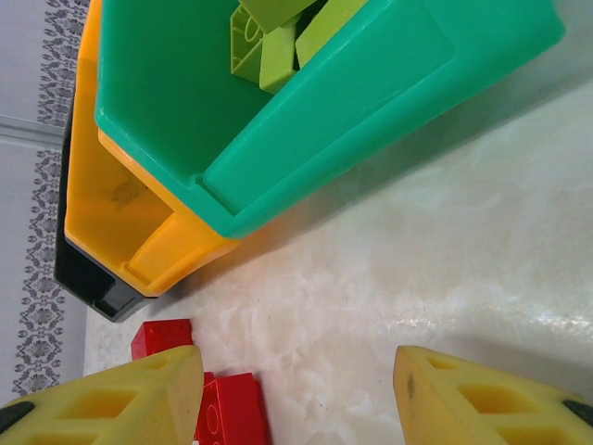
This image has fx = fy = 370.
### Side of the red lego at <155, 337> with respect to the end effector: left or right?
left

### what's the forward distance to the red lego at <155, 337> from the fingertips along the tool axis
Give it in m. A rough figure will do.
0.12m

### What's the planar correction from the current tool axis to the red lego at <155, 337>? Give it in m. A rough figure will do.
0.09m left / 0.10m down

